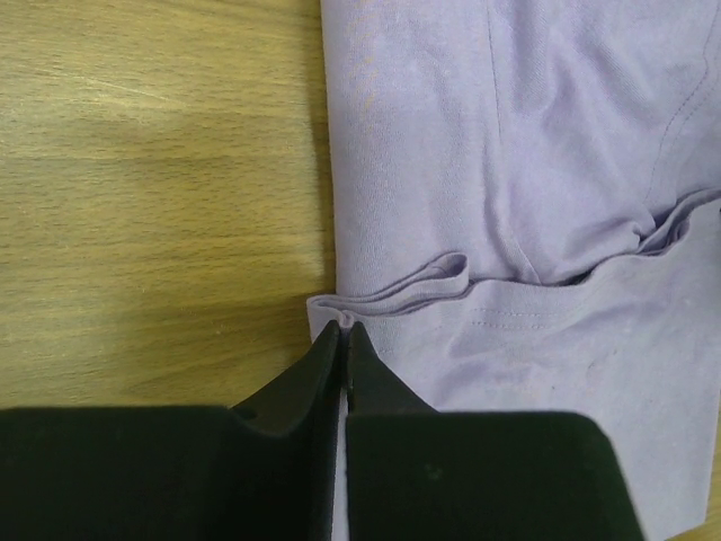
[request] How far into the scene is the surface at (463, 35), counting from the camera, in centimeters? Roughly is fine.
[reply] 15cm from the camera.
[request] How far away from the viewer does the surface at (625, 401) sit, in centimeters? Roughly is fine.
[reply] 24cm.
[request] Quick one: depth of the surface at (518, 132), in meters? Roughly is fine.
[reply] Maybe 0.18m.
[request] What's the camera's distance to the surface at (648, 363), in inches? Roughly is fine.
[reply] Estimated at 9in.
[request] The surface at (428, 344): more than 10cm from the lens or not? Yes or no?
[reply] yes
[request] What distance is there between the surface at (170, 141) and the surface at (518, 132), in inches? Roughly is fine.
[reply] About 5in apart.
